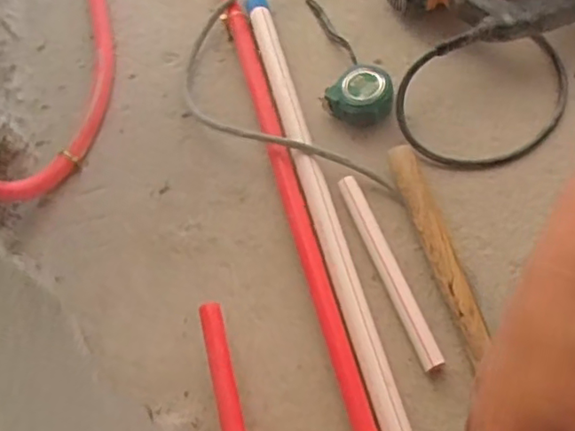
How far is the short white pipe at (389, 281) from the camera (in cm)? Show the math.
Endpoints: (344, 177), (437, 372)
Real size ≈ 20.6 cm
Size in the image = √((437 − 344)² + (372 − 177)²) = 216 px
Focal length ≈ 610 px
Depth = focal length × real size / size in the image = 610 × 20.6 / 216 = 58.2 cm
